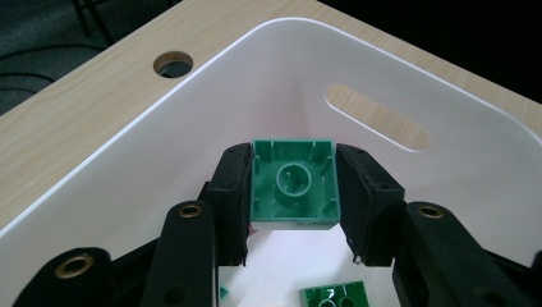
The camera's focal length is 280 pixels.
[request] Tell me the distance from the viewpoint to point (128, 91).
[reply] Approximately 32.4 cm.
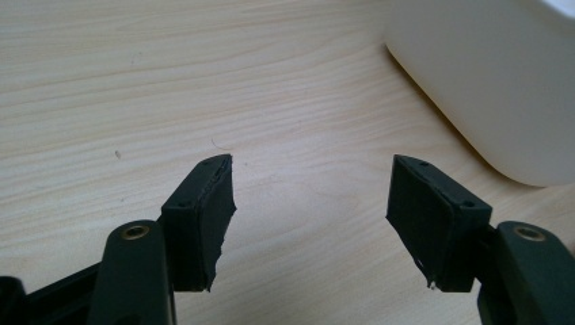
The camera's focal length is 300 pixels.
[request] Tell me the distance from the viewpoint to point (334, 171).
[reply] Approximately 17.0 cm.
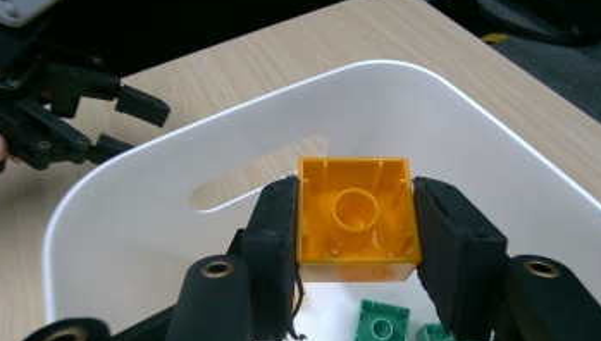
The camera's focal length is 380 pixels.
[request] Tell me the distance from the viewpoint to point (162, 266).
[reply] Approximately 20.6 cm.
